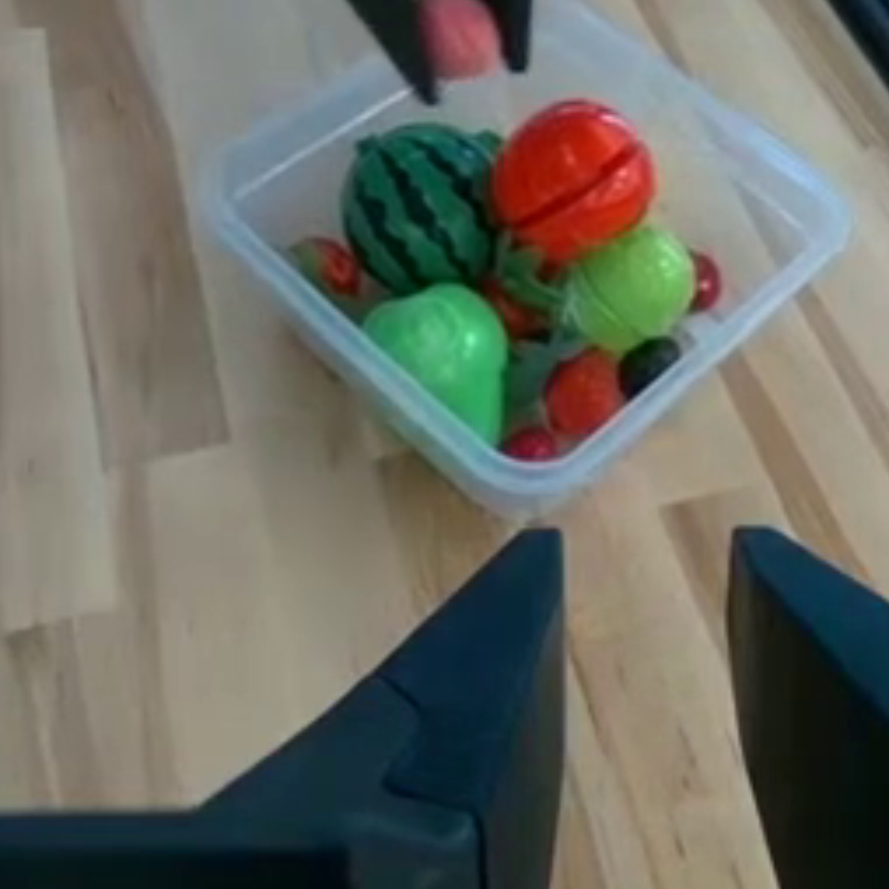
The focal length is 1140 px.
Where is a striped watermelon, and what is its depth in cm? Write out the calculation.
Location: (418, 218)
Edge pixels: (344, 205), (487, 210)
Apparent span = √((487 − 344)² + (210 − 205)²) = 143 px
Physical span ≈ 5.2 cm
Distance = focal length × physical span ÷ apparent span = 1140 × 5.2 ÷ 143 = 41.5 cm
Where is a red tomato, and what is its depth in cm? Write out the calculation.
Location: (575, 173)
Edge pixels: (497, 217), (639, 140)
Apparent span = √((639 − 497)² + (217 − 140)²) = 162 px
Physical span ≈ 5.4 cm
Distance = focal length × physical span ÷ apparent span = 1140 × 5.4 ÷ 162 = 38.0 cm
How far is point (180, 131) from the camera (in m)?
0.476
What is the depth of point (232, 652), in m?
0.357
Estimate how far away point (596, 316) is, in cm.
39.5
